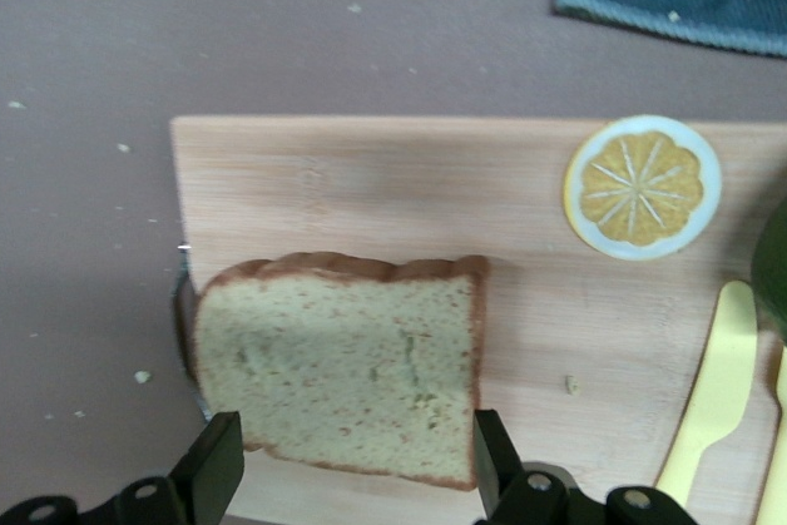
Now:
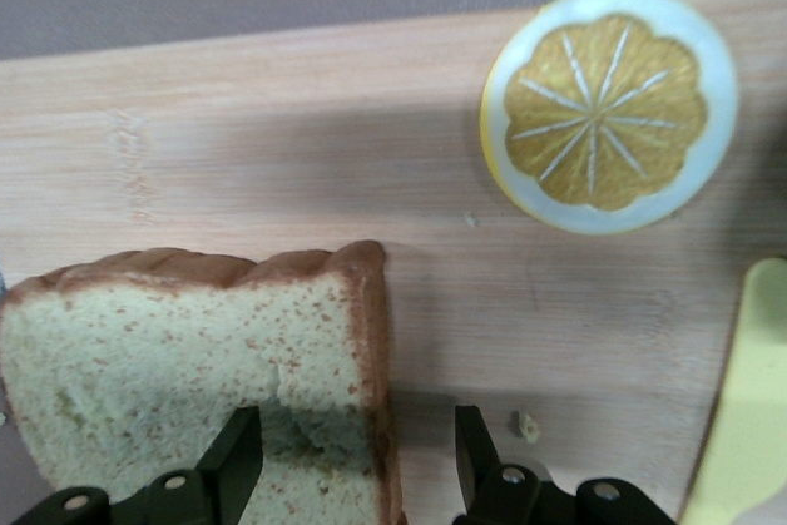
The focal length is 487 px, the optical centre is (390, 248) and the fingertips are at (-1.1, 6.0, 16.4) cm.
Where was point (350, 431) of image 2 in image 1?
[458, 382]
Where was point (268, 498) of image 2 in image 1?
[388, 431]
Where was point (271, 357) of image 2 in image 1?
[410, 330]
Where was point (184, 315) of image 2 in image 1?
[351, 299]
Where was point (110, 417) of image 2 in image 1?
[277, 370]
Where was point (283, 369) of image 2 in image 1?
[418, 338]
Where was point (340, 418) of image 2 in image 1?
[452, 373]
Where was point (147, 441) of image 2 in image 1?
[302, 388]
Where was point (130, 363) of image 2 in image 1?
[302, 331]
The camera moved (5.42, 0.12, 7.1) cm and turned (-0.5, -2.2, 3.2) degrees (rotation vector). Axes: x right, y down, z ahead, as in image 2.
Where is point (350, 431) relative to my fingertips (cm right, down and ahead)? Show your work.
Match in image 1: (458, 382)
Lens distortion: small
Corrected for the turn = (458, 382) rotated by (0.5, 2.2, -3.2) degrees = (484, 374)
Parallax in x = 484 - 350 = 134 px
Pixels from centre = 484 - 390 = 94 px
Depth = (focal length · move right - pixels from centre · move ahead) / parallax = (487 · 5.42 - 94 · 7.1) / 134 = (2639.54 - 667.4) / 134 = 1972.14 / 134 = 14.7 cm
Right of the camera = (x - centre x) · depth / focal length = (350 - 390) · 14.7 / 487 = -1.2 cm
Down from the camera = (y - centre y) · depth / focal length = (431 - 248) · 14.7 / 487 = 5.5 cm
Offset = (right, down, depth) - fingertips = (-1.2, 5.5, 14.7) - (-1.1, 6.0, 16.4) = (-0.1, -0.5, -1.7) cm
Would closing now pinch that exact spot? yes
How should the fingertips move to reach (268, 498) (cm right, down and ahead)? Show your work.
Match in image 1: (388, 431)
Lens distortion: small
Corrected for the turn = (388, 431) rotated by (0.5, 2.2, -3.2) degrees = (417, 426)
Parallax in x = 417 - 268 = 149 px
Pixels from centre = 417 - 390 = 27 px
Depth = (focal length · move right - pixels from centre · move ahead) / parallax = (487 · 5.42 - 27 · 7.1) / 149 = (2639.54 - 191.7) / 149 = 2447.84 / 149 = 16.4 cm
Right of the camera = (x - centre x) · depth / focal length = (268 - 390) · 16.4 / 487 = -4.1 cm
Down from the camera = (y - centre y) · depth / focal length = (498 - 248) · 16.4 / 487 = 8.4 cm
Offset = (right, down, depth) - fingertips = (-4.1, 8.4, 16.4) - (-1.1, 6.0, 16.4) = (-3.0, 2.4, 0.0) cm
Would closing now pinch that exact spot? no
